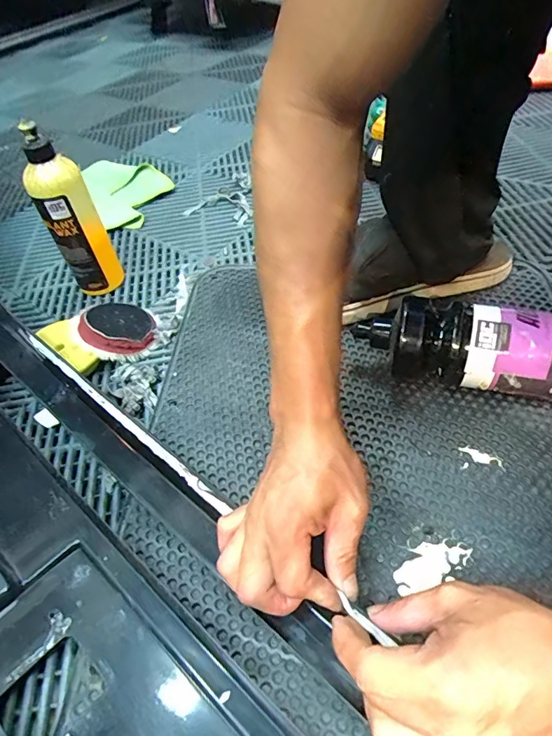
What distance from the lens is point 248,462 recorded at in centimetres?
42.7

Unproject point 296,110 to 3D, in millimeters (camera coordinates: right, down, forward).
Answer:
(13, -163, 285)

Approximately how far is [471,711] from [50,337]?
1.715 feet

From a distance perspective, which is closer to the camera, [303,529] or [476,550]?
[303,529]

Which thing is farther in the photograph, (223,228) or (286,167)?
(223,228)

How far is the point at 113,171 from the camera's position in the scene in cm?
79.1

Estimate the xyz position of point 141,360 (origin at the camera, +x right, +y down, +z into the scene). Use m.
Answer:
(-0.158, -0.009, 0.531)

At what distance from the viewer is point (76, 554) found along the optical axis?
380 mm

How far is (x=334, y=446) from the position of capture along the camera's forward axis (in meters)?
0.310

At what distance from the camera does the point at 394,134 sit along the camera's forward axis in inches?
16.07

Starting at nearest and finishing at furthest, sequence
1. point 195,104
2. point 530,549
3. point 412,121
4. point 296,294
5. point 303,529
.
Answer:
point 303,529, point 296,294, point 530,549, point 412,121, point 195,104

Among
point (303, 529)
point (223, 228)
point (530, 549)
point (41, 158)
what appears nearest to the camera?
point (303, 529)

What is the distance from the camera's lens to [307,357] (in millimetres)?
320

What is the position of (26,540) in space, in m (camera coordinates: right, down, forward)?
(-0.212, 0.146, 0.383)

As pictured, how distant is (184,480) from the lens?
39.1 cm

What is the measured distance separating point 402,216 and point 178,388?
0.961 feet

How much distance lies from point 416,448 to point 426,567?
0.346ft

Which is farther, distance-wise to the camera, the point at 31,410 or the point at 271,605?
the point at 31,410

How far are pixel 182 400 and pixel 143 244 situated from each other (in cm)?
32.2

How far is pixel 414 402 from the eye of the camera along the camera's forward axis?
1.485 feet

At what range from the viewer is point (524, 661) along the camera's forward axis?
219 mm

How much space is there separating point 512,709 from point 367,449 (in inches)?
8.99

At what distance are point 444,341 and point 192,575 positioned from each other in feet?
0.976
